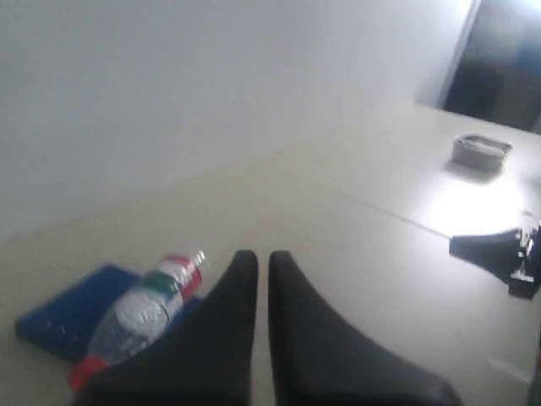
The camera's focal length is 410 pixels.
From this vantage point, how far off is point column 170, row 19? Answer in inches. 27.2 in
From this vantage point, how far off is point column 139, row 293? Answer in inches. 16.9 in
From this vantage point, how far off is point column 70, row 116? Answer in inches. 24.2 in
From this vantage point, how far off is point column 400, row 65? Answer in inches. 58.3 in
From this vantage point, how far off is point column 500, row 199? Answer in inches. 38.3 in
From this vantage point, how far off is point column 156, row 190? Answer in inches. 31.8 in
